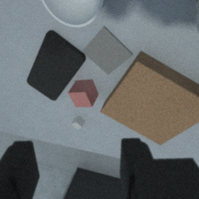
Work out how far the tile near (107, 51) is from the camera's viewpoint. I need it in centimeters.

28 centimeters.

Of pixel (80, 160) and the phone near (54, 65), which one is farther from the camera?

Pixel (80, 160).

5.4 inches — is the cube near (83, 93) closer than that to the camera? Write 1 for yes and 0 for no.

0

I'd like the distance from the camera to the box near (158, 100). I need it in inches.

11 inches.

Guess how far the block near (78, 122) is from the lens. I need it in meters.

0.42 meters.

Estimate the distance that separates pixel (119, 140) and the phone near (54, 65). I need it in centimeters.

23 centimeters.

